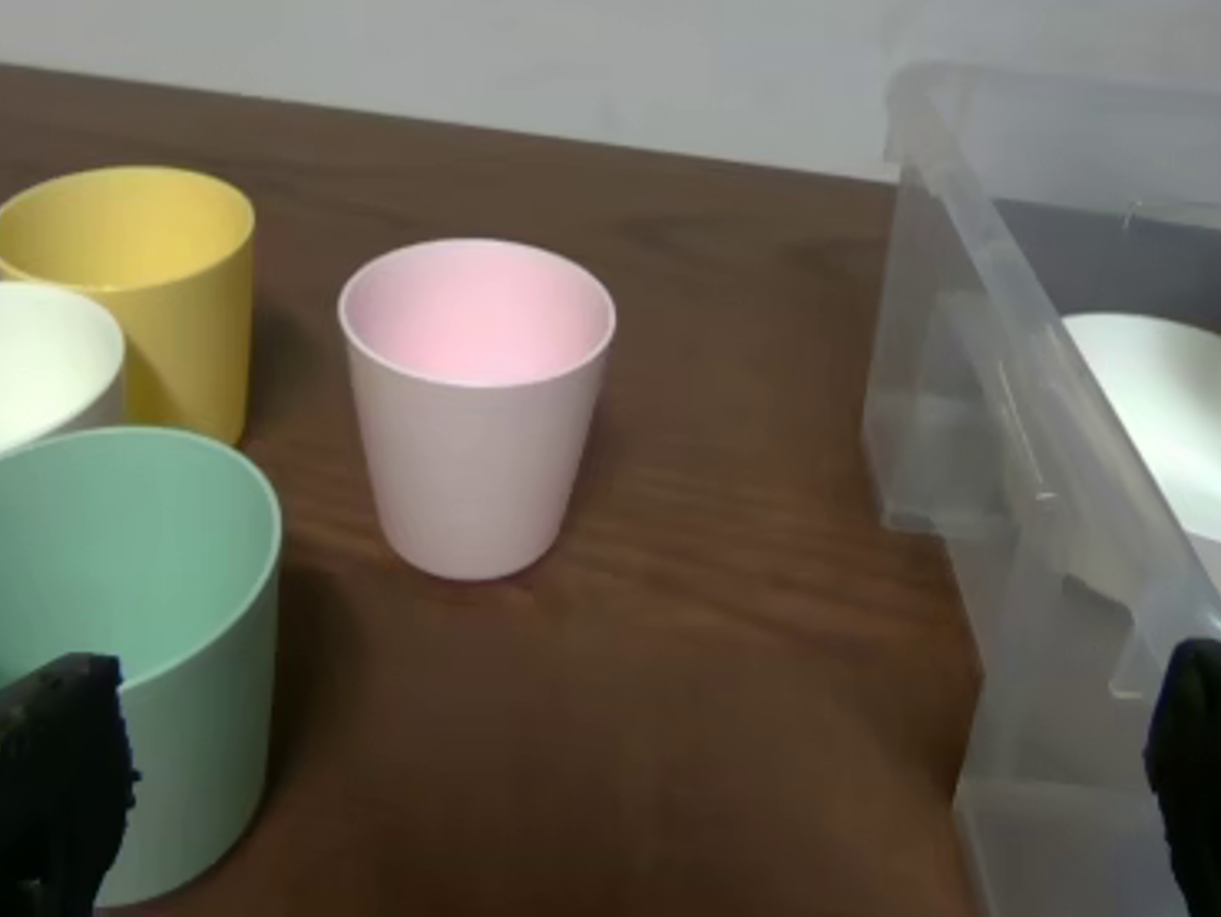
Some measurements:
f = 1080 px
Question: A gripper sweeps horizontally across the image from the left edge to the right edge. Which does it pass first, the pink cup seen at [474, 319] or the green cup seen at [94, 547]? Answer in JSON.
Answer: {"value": "the green cup"}

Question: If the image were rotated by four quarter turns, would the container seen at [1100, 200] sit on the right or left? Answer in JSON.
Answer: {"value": "right"}

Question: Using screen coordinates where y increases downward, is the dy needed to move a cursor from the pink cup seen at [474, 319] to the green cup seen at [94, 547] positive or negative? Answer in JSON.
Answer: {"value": "positive"}

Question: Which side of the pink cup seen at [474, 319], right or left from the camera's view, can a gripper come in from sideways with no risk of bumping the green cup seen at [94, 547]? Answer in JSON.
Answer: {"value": "right"}

